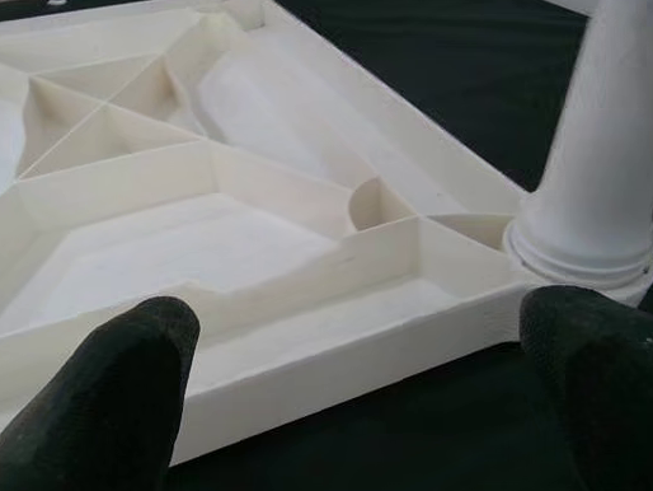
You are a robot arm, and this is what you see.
Tell me the distance from the camera to pixel x=426, y=262. Reply in plain English.
The camera sees pixel x=426, y=262 at a depth of 22 centimetres.
I'd like to know which is nearer the camera: pixel x=623, y=248 or pixel x=322, y=51. Reply in plain English.
Of pixel x=623, y=248 and pixel x=322, y=51, the camera is closer to pixel x=623, y=248.
What's the distance from my viewpoint to pixel x=649, y=201? Reply in plain English.
In this image, the depth of pixel x=649, y=201 is roughly 17 centimetres.
Measure pixel x=341, y=461 to pixel x=322, y=51, straight line. Reply in plain English.
The vector from pixel x=341, y=461 to pixel x=322, y=51 has a length of 31 centimetres.
Guess how far pixel x=341, y=461 is from the lens. Reply in plain English.
Seen from the camera, pixel x=341, y=461 lies at a depth of 17 centimetres.
